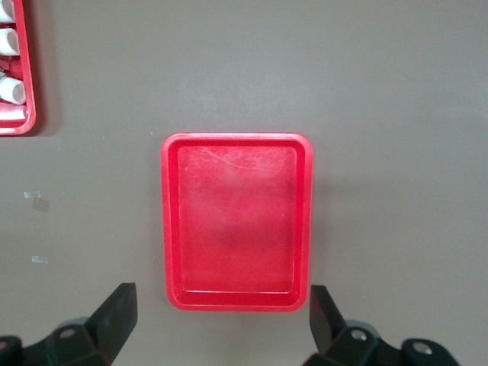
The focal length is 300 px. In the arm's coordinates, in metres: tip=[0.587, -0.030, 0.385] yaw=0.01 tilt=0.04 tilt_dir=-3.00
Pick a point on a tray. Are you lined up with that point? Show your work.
Tray: at (238, 188)
Spot straight below the gripper: (245, 190)
Offset right in the image ≈ -0.013 m
Offset up in the image ≈ 0.005 m
Image right, in the arm's axes = (cos(yaw), sin(yaw)) = (cos(0.01), sin(0.01)) = (1.000, 0.010)
Image up, in the arm's axes = (-sin(yaw), cos(yaw)) = (-0.010, 1.000)
Move = offset right · image right + offset up · image up = -0.013 · (1.000, 0.010) + 0.005 · (-0.010, 1.000) = (-0.013, 0.005) m
New position = tip + move = (0.587, -0.030) + (-0.013, 0.005) = (0.574, -0.025) m
Distance to move = √((-0.013)² + 0.005²) = 0.014 m
Lined up (within 0.02 m)? 0.014 < 0.02, so yes
